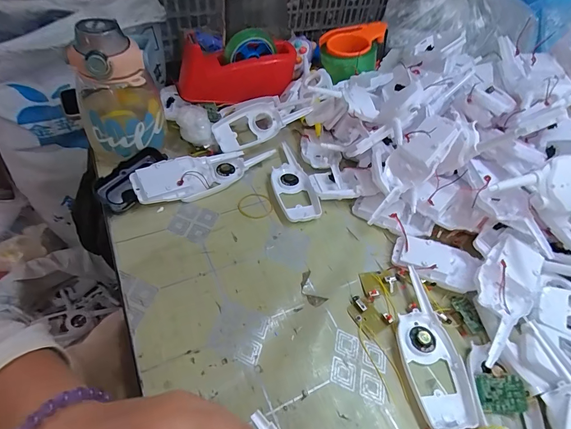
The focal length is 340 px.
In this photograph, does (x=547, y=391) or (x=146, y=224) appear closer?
(x=547, y=391)

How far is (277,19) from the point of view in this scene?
1.09 metres

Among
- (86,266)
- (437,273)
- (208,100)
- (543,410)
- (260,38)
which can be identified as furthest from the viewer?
(86,266)

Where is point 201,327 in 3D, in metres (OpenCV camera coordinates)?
(-0.089, 0.120, 0.356)

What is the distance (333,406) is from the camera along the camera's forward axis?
31.9 centimetres

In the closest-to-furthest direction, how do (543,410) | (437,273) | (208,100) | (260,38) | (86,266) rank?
(543,410) < (437,273) < (260,38) < (208,100) < (86,266)

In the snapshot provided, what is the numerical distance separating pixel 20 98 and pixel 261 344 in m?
0.65

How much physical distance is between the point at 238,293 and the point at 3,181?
0.90 metres

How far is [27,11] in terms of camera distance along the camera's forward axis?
0.69 metres

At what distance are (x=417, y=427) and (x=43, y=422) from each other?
0.30 m

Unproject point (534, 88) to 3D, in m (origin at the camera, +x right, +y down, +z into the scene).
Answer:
(0.339, -0.171, 0.458)

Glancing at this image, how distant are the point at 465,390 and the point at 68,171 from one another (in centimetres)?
76.5

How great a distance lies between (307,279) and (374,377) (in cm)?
12.6

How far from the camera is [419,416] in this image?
323 millimetres

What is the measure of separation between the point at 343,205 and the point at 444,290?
0.570 feet

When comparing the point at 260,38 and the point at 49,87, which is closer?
the point at 260,38

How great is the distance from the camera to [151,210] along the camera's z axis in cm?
45.7

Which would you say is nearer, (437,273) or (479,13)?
(437,273)

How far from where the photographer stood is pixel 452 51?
533 mm

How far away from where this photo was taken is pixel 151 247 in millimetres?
418

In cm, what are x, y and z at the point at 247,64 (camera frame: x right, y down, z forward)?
(-6.5, -25.2, 56.4)

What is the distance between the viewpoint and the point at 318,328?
1.212ft

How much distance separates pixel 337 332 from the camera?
36.8cm
